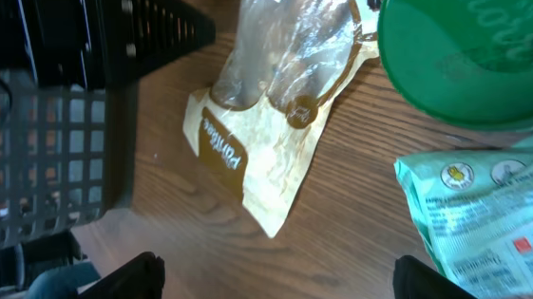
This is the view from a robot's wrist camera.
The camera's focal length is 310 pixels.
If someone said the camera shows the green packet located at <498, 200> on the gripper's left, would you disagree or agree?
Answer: Disagree.
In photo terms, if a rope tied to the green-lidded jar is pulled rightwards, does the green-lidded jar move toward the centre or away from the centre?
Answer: Away from the centre.
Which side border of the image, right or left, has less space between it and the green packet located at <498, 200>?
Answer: Right.
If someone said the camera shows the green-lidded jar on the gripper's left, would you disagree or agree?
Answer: Disagree.
